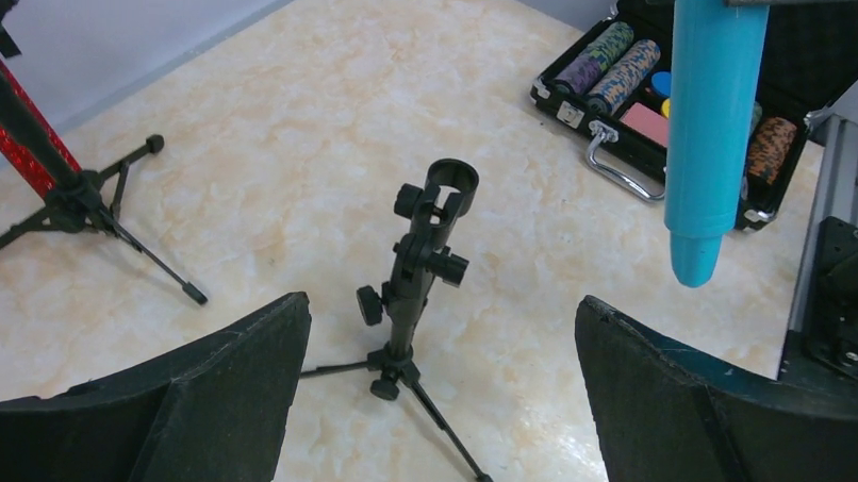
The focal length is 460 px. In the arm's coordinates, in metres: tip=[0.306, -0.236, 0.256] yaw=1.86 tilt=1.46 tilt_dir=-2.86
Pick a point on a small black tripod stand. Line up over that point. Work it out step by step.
Small black tripod stand: at (425, 259)
Going straight down, the gripper lands at: (408, 450)
Offset right in the image ≈ -0.001 m
Offset up in the image ≈ 0.052 m
Image right, in the arm's axes = (cos(yaw), sin(yaw)) = (cos(1.86), sin(1.86)) = (-0.285, 0.958)
Image up, in the arm's axes = (-sin(yaw), cos(yaw)) = (-0.958, -0.285)
Move = offset right × image right + offset up × image up = -0.001 × (-0.285, 0.958) + 0.052 × (-0.958, -0.285) = (-0.050, -0.016) m
Goal = tip + move = (0.306, -0.236) + (-0.050, -0.016) = (0.256, -0.252) m
Length of the move = √((-0.050)² + (-0.016)²) = 0.052 m
Lined up before moving (within 0.02 m)? 0.052 ≥ 0.02, so no
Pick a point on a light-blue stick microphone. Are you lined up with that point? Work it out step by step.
Light-blue stick microphone: at (720, 32)
Going straight down, the gripper lands at: (408, 450)
Offset right in the image ≈ 0.106 m
Offset up in the image ≈ 0.102 m
Image right, in the arm's axes = (cos(yaw), sin(yaw)) = (cos(1.86), sin(1.86)) = (-0.285, 0.958)
Image up, in the arm's axes = (-sin(yaw), cos(yaw)) = (-0.958, -0.285)
Move = offset right × image right + offset up × image up = 0.106 × (-0.285, 0.958) + 0.102 × (-0.958, -0.285) = (-0.128, 0.072) m
Goal = tip + move = (0.306, -0.236) + (-0.128, 0.072) = (0.178, -0.164) m
Length of the move = √((-0.128)² + 0.072²) = 0.147 m
Lined up (within 0.02 m)? 0.147 ≥ 0.02, so no
